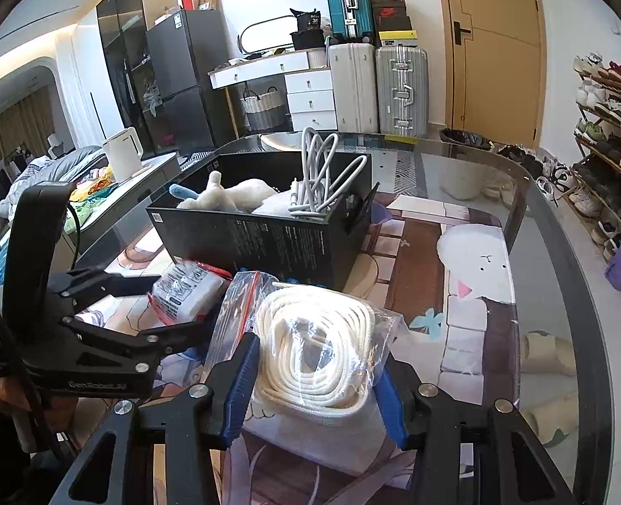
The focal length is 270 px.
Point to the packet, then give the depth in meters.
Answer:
[187, 291], 0.188 meters

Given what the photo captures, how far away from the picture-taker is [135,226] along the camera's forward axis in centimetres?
35.6

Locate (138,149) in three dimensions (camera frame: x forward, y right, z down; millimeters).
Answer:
(990, -800, -503)

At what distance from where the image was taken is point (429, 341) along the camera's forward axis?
0.159m

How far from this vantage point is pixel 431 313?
177mm

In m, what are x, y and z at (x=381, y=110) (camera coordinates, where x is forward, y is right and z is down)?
(1.597, 0.478, -0.982)

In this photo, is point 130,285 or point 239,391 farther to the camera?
point 130,285

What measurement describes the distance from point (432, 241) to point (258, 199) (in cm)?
16.8

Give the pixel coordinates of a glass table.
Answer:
(555, 252)

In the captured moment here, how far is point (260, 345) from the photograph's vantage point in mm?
116

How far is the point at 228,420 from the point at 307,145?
0.175m

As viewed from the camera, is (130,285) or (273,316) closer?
(273,316)

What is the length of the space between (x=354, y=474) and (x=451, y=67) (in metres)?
2.417

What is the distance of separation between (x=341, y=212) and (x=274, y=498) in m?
0.174

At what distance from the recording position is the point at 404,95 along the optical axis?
1446 mm

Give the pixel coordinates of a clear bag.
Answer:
(312,343)

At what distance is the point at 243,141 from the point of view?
0.627 meters

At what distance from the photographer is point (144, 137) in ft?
7.803

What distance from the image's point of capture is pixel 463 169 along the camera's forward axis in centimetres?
40.9

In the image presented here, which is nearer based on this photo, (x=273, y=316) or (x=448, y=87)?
(x=273, y=316)
